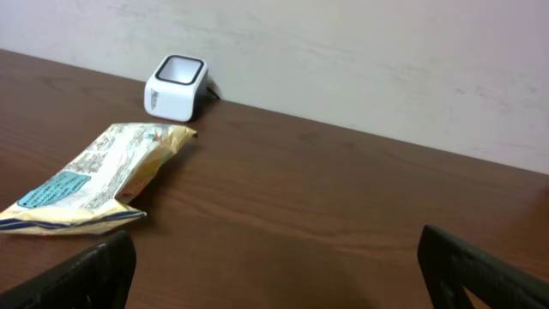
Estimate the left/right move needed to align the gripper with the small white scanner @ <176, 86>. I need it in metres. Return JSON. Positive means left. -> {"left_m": 0.169}
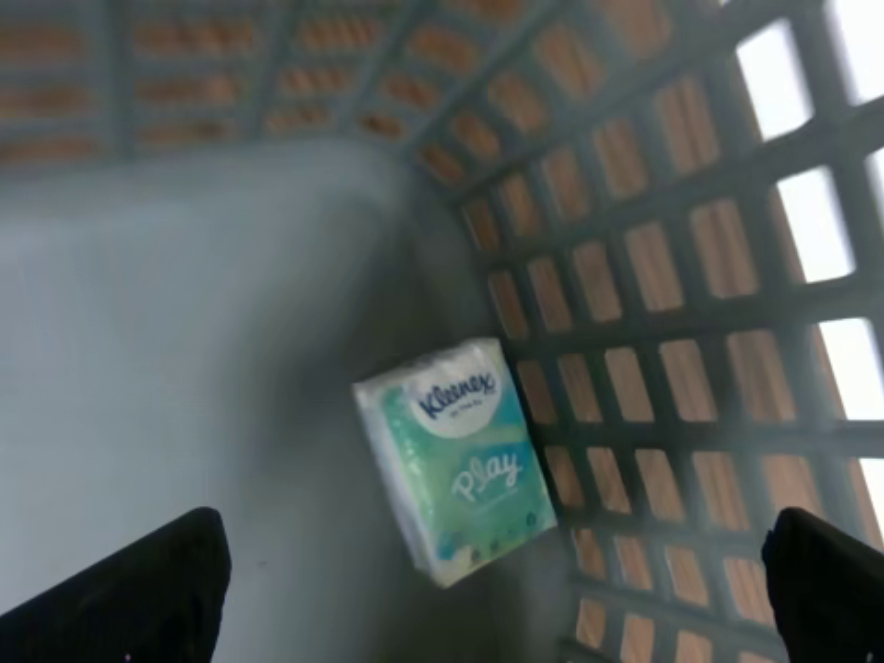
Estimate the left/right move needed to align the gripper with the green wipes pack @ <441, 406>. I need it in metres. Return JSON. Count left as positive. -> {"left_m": 0.017}
